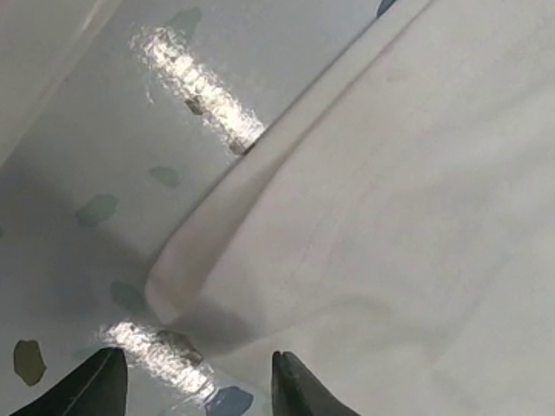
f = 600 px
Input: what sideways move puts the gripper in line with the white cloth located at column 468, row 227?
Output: right: 8.5 centimeters
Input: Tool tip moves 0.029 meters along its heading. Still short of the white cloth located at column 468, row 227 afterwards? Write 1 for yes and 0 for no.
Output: 1
